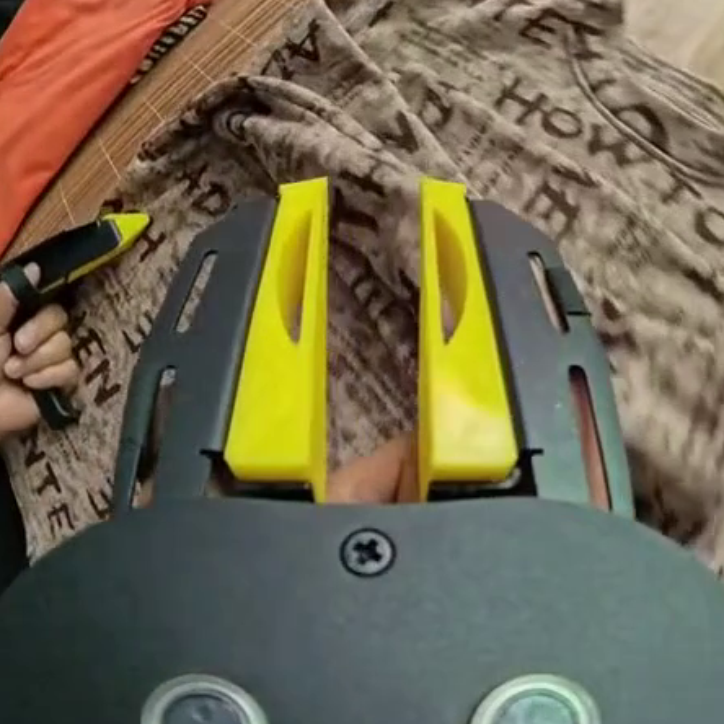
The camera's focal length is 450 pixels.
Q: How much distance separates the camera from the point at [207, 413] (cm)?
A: 7.2 centimeters
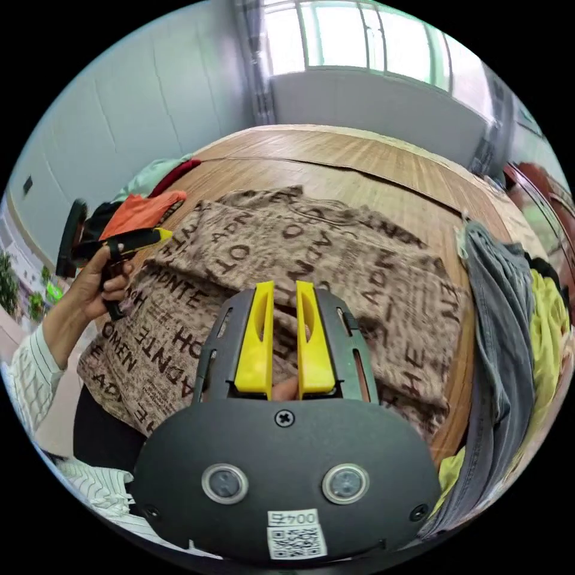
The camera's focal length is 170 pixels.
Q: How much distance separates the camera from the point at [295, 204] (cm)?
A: 30.5 centimeters
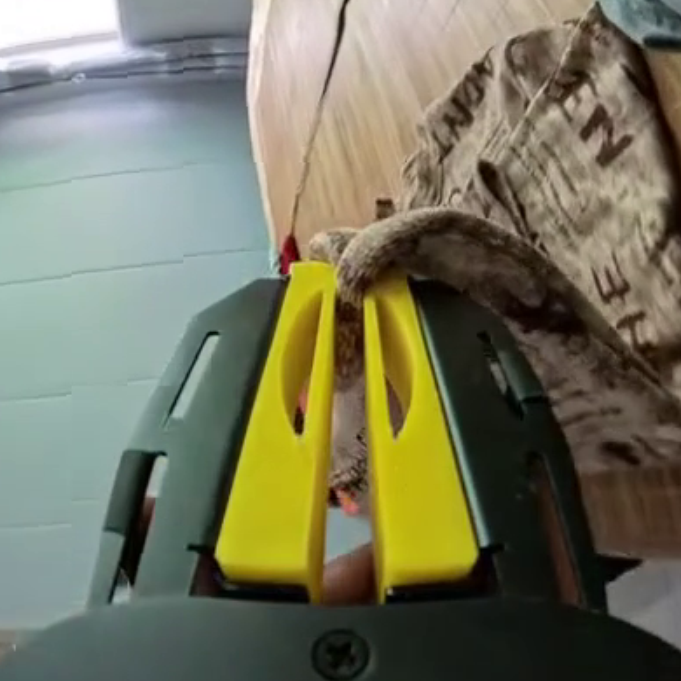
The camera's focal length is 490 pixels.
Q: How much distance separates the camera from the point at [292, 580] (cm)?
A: 6.2 centimeters
